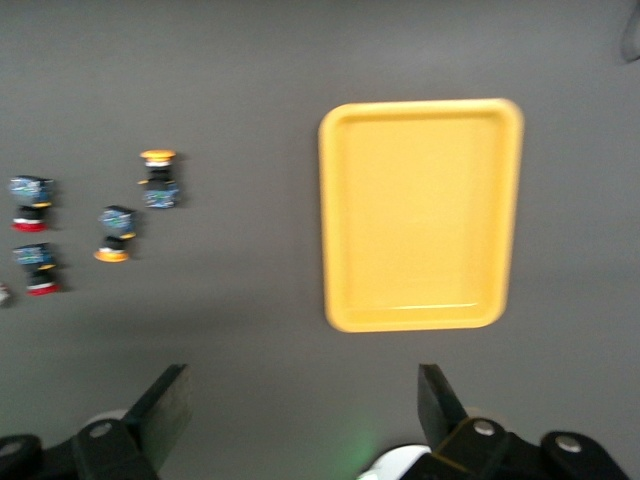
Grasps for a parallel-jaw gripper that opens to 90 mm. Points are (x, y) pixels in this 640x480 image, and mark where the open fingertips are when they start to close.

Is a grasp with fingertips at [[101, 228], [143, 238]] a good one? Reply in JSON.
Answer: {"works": true}

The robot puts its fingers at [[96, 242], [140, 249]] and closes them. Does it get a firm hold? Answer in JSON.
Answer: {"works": true}

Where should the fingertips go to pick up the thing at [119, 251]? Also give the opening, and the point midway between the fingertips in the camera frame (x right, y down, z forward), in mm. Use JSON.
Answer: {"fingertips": [[104, 229], [141, 237]], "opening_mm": 56, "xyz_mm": [-302, -12, 581]}

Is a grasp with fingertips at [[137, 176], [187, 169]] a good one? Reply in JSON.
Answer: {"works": true}

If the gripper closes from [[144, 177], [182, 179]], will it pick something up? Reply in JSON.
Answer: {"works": true}

